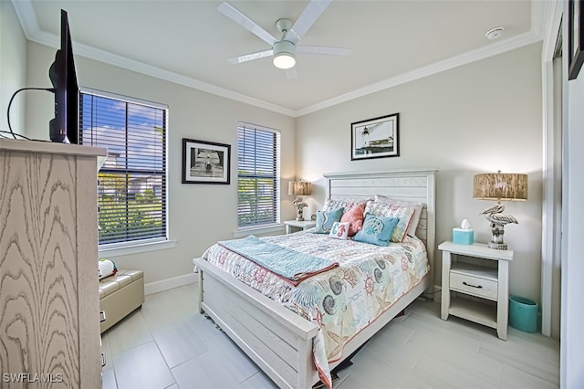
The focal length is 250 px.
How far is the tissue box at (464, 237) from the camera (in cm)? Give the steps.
Endpoints: (452, 236), (474, 236)
Real size ≈ 22.9 cm
Size in pixels = 474 - 452 = 22 px
Depth = focal length · real size / size in pixels = 250 · 22.9 / 22 = 260.2 cm
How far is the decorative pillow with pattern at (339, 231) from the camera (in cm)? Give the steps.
Endpoints: (329, 231), (348, 231)
Real size ≈ 22.3 cm
Size in pixels = 348 - 329 = 19 px
Depth = focal length · real size / size in pixels = 250 · 22.3 / 19 = 293.4 cm
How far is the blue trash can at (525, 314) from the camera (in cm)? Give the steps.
Endpoints: (523, 297), (523, 332)
Real size ≈ 31.6 cm
Size in pixels = 332 - 297 = 35 px
Depth = focal length · real size / size in pixels = 250 · 31.6 / 35 = 225.7 cm
